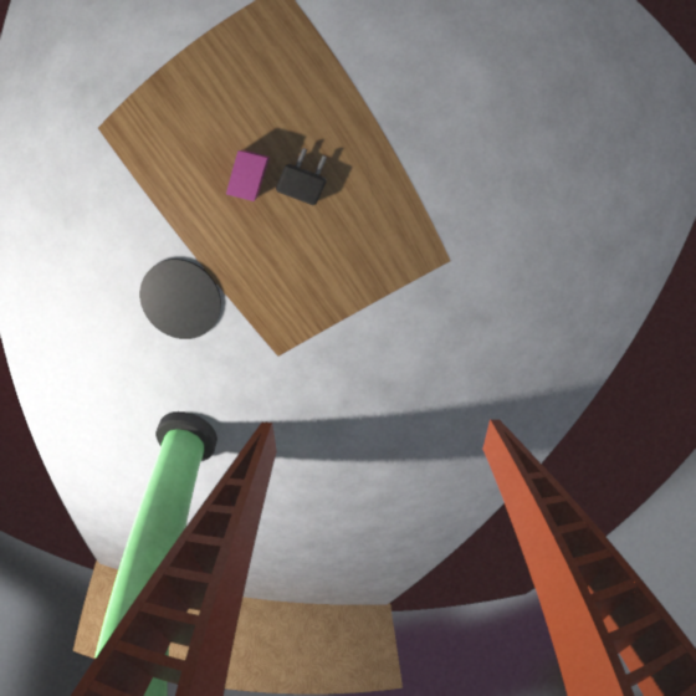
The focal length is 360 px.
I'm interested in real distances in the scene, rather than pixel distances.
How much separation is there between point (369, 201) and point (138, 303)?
0.276 metres

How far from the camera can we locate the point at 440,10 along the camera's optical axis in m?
0.221

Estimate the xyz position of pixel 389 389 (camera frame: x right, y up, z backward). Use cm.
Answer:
(5.3, -5.3, -45.6)

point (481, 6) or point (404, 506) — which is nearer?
point (481, 6)

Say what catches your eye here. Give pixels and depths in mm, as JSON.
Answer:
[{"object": "block", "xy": [247, 174], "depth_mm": 283}, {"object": "charger", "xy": [302, 182], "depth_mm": 297}, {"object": "coaster", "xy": [180, 298], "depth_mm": 360}]

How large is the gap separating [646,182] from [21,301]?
820mm

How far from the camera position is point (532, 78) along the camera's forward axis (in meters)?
0.257

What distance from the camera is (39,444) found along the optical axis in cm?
48.3

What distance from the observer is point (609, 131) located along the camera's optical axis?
282 millimetres

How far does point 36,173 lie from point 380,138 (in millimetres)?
373

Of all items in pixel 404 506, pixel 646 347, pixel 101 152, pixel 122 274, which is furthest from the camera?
pixel 646 347

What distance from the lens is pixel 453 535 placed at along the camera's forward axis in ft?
2.345

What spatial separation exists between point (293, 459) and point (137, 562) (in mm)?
291

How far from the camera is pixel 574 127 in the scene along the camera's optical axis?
0.283m

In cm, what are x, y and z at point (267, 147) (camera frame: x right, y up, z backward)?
(-7.3, 18.2, -28.9)

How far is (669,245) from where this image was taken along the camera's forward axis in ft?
1.184

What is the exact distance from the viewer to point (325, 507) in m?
0.600

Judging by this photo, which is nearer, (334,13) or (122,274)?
(334,13)
